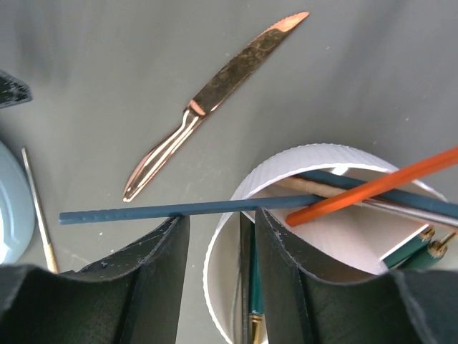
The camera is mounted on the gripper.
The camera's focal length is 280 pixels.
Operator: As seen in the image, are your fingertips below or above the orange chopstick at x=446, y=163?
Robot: Below.
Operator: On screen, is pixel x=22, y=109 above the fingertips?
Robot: Yes.
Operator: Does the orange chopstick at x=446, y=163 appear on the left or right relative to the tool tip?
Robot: Right.
